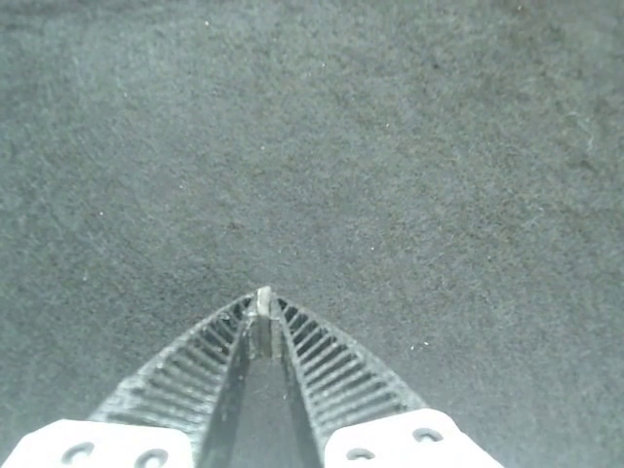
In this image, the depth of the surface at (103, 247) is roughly 136 millimeters.
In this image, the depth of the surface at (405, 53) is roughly 139 millimeters.
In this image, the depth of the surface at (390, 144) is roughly 137 millimeters.
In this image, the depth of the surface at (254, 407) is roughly 130 millimeters.
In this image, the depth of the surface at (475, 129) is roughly 136 millimeters.
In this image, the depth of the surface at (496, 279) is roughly 132 millimeters.
